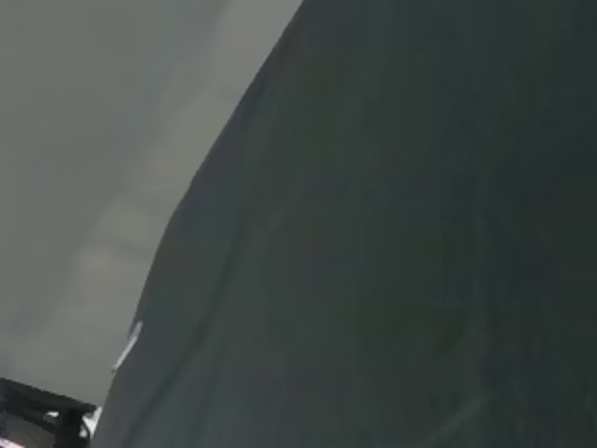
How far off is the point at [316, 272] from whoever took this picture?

roughly 45.4 centimetres

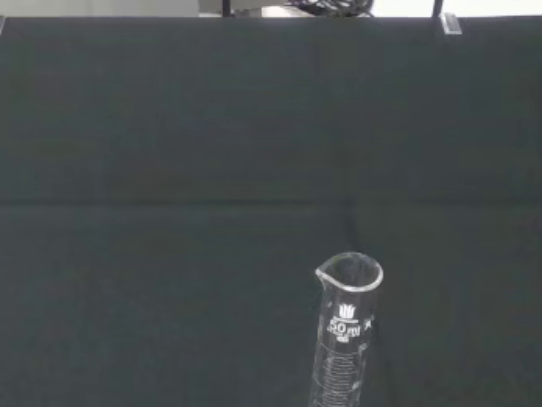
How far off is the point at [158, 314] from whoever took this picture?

roughly 69.3 centimetres

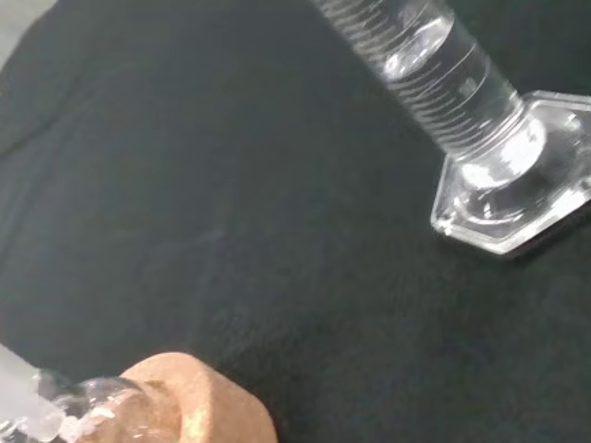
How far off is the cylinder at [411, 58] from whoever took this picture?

roughly 22.0 centimetres

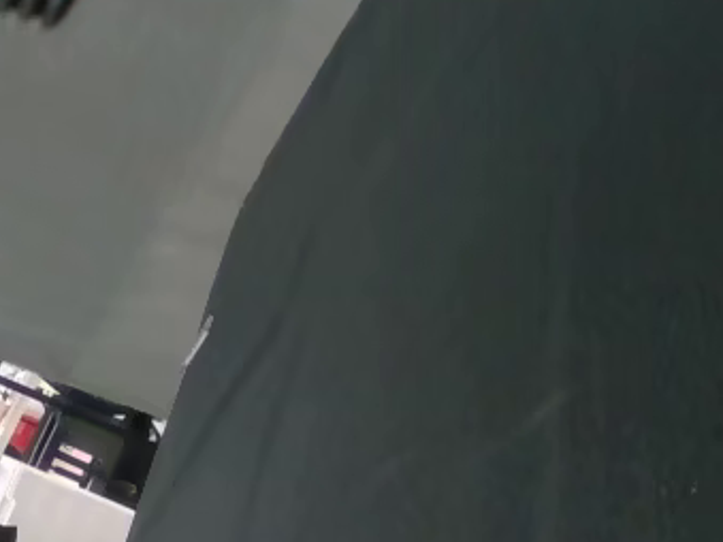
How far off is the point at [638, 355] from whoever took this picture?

roughly 25.6 centimetres

